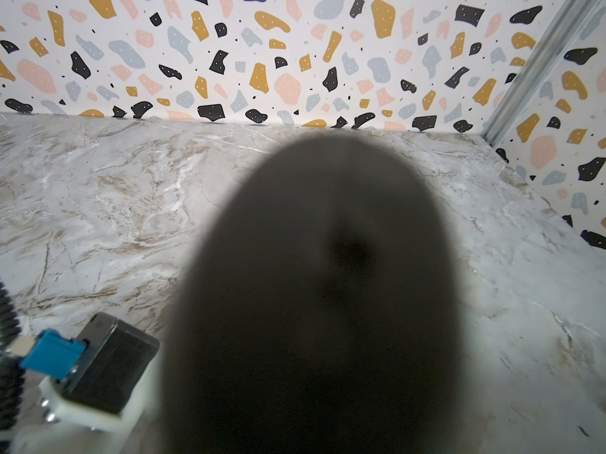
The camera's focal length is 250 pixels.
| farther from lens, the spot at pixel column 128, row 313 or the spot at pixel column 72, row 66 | the spot at pixel column 72, row 66 |
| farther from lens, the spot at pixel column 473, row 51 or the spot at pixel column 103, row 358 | the spot at pixel column 473, row 51 |
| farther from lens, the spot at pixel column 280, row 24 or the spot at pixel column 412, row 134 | the spot at pixel column 412, row 134 |
